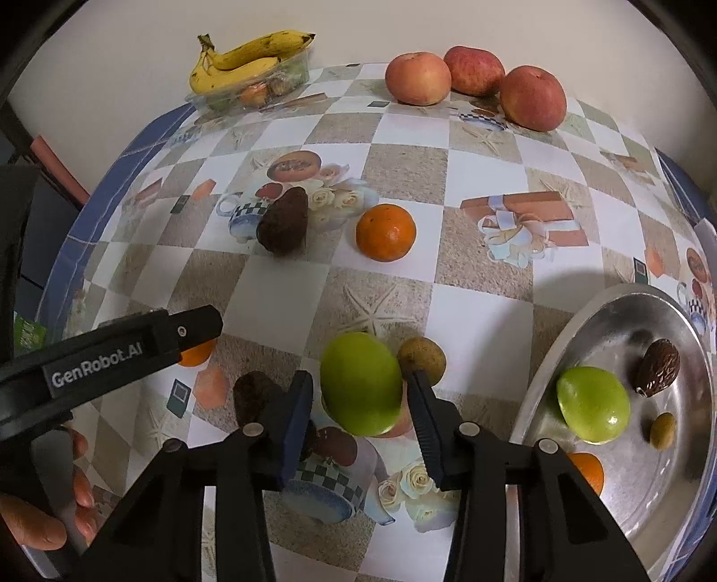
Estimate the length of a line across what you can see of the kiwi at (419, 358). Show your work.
Physical size ≈ 2.5 cm
Opposite edges: (398, 351), (445, 367)
Apparent size = sqrt((445 - 398)^2 + (367 - 351)^2) = 50 px
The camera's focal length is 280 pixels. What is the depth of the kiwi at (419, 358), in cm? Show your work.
Depth = focal length * physical size / apparent size = 280 * 2.5 / 50 = 14.0 cm
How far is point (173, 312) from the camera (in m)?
0.187
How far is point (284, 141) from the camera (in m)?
0.237
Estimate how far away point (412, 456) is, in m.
0.129
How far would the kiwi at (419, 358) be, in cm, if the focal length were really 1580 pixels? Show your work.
Depth = focal length * physical size / apparent size = 1580 * 2.5 / 50 = 79.0 cm
